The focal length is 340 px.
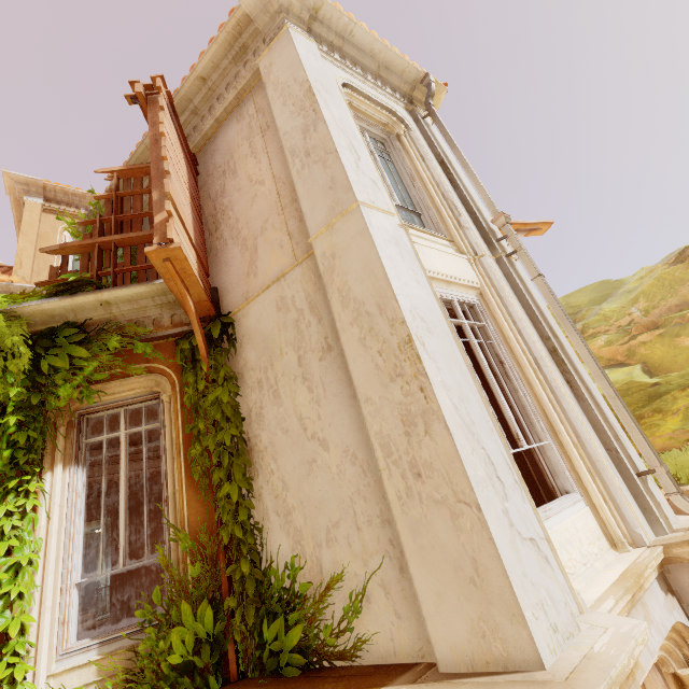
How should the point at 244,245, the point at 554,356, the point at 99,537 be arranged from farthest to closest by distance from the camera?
1. the point at 99,537
2. the point at 244,245
3. the point at 554,356

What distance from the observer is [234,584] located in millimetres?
3418

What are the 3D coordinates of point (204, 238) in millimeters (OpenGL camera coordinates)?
(-2278, 1719, -5586)

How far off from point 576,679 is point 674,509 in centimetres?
549

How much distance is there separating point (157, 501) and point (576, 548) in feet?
45.0

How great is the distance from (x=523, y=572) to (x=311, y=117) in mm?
5122

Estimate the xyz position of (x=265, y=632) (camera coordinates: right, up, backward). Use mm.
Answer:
(-727, -2645, -3164)

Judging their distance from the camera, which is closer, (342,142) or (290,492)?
(290,492)

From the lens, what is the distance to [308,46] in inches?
207

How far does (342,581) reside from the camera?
298cm

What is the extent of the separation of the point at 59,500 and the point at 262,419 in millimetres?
2599

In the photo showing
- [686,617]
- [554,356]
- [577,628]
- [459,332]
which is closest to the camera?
[577,628]

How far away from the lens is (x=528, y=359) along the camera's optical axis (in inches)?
174

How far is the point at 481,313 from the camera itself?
4734 millimetres

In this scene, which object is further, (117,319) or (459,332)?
(459,332)

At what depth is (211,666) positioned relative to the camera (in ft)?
10.4

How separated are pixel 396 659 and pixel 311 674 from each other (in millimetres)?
789

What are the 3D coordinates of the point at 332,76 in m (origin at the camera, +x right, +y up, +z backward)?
(-0.20, 4.24, -5.46)

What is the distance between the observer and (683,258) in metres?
16.5

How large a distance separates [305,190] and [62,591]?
5265 mm

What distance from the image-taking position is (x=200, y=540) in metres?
3.78

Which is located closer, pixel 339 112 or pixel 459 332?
pixel 339 112

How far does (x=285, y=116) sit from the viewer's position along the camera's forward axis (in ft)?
15.5
